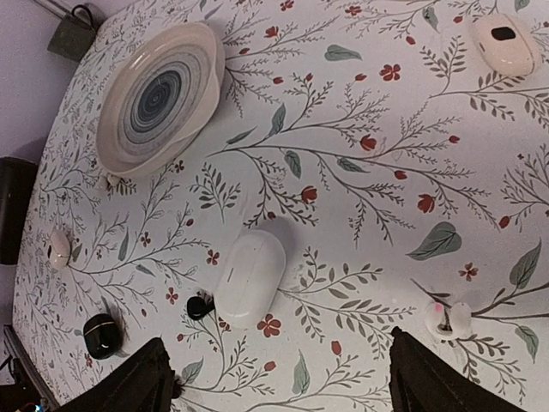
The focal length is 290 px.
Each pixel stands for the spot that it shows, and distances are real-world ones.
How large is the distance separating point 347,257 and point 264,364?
9.3cm

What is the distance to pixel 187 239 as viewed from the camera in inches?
9.20

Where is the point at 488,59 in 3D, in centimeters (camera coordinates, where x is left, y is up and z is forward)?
(-14.9, 10.1, 14.9)

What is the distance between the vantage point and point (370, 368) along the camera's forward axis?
0.15 metres

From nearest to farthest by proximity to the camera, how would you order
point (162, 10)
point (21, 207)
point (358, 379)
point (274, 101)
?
point (358, 379) → point (274, 101) → point (162, 10) → point (21, 207)

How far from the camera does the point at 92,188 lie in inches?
12.71

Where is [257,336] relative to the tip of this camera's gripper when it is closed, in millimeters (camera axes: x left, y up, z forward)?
(14, -39, 96)

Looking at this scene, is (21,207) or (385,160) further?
(21,207)

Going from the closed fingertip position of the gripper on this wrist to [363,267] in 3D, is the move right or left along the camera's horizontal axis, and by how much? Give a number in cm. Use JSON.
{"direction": "right", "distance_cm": 5.2}

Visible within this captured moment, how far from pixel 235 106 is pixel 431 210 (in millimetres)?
178

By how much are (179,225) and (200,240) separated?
2.8 cm

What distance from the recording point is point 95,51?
45.4 cm

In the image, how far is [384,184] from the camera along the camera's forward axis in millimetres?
176

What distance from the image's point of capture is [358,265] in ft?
0.56

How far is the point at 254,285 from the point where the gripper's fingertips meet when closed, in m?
0.08

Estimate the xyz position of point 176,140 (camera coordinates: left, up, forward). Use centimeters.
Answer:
(8.2, 5.3, 22.8)

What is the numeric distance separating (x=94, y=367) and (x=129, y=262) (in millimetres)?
149

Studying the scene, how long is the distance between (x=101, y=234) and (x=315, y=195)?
248mm

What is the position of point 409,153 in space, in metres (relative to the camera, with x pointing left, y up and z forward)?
(-0.086, 0.033, 0.172)

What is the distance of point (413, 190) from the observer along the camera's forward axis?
0.17 meters

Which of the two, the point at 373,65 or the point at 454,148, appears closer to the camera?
the point at 454,148

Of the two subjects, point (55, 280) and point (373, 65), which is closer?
point (373, 65)

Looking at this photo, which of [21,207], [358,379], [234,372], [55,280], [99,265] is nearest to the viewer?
[358,379]

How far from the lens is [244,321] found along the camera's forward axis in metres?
0.18

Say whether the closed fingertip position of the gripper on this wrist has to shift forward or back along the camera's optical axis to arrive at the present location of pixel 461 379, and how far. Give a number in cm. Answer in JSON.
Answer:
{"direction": "back", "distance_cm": 3.6}

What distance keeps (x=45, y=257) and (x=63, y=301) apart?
10.3 cm

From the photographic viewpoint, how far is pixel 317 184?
0.640 ft
